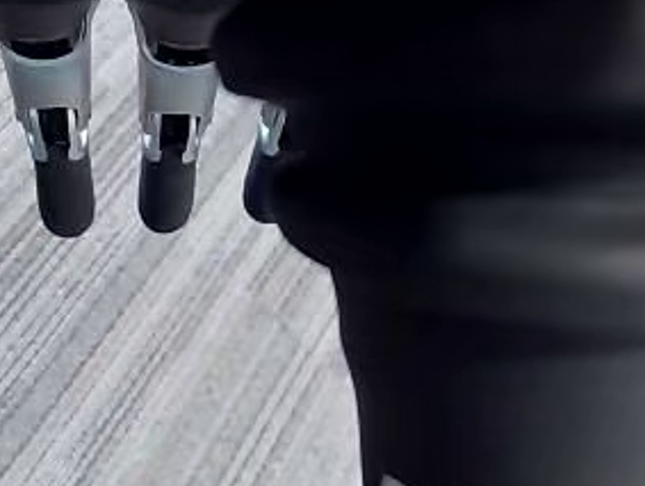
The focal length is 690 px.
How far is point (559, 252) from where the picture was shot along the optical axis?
0.056m

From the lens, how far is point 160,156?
156 mm

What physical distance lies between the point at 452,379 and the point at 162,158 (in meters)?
0.109

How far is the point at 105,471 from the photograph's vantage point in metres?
0.413

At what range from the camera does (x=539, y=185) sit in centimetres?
5.6

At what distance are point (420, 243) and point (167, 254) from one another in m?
0.451

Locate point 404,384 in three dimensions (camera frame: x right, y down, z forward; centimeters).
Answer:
(0.7, 1.3, 6.5)

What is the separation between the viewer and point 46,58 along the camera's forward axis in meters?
0.131

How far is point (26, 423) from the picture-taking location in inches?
15.54

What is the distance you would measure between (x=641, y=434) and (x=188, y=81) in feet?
0.321

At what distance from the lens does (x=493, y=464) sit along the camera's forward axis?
6.4 centimetres

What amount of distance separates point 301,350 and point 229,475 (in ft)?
0.383

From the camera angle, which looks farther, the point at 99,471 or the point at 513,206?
the point at 99,471

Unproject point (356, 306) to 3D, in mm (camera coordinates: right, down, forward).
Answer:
(3, 6, 66)

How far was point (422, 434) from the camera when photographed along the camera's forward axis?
2.60 inches

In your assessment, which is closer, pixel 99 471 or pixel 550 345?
pixel 550 345

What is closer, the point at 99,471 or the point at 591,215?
the point at 591,215

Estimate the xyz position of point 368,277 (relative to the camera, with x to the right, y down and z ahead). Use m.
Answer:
(0.004, 0.003, 0.062)

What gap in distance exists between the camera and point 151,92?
5.44 inches
